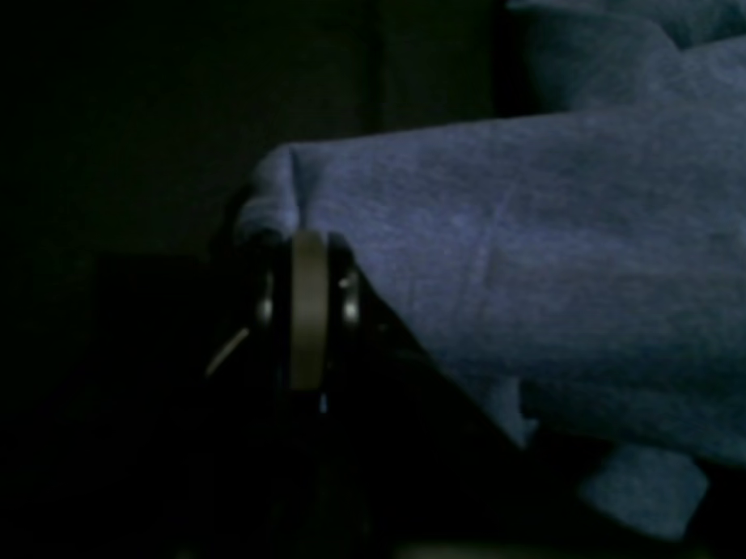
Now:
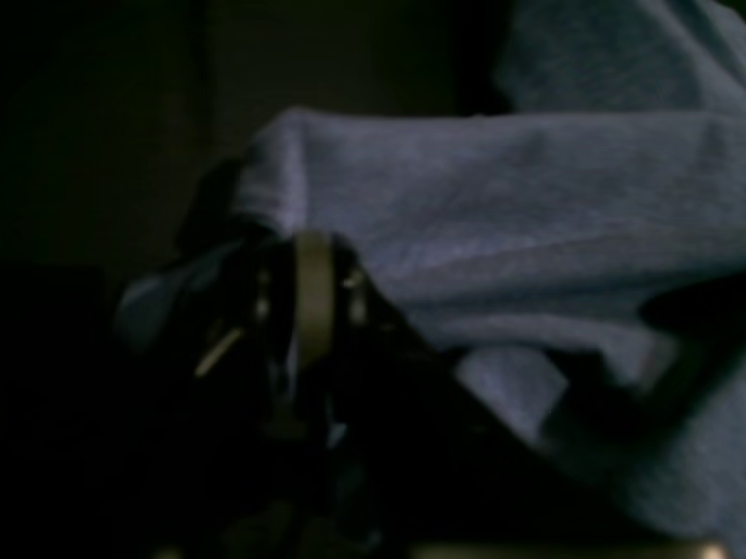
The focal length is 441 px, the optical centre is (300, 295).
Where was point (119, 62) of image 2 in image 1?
[297, 102]
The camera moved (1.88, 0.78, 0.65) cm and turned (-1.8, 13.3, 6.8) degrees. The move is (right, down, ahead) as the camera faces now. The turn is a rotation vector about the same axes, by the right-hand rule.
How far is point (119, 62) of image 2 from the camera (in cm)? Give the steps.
Same point in image 1: (297, 102)
Lens distortion: small
Without the rotation = (297, 102) rotated by (1.8, -13.3, -6.8) degrees = (167, 86)
Shift in x = 167 - 119 = 48 px
Pixels from centre = 167 - 300 = -133 px
Depth = (focal length * move right - pixels from centre * move ahead) / shift = (441 * 1.88 - (-133) * 0.65) / 48 = (829.08 - (-86.45)) / 48 = 915.53 / 48 = 19.1 cm
